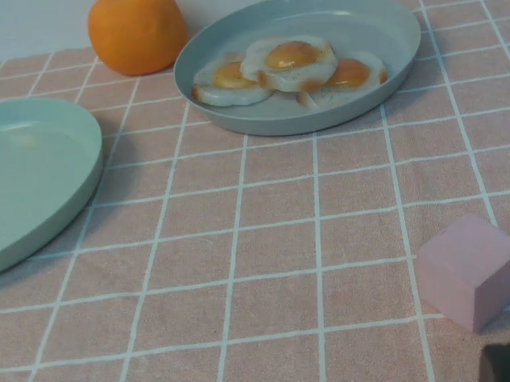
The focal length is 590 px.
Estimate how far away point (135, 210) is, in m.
0.440
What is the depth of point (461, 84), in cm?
48.7
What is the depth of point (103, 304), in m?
0.379
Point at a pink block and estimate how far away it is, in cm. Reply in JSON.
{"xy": [471, 259], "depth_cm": 29.2}
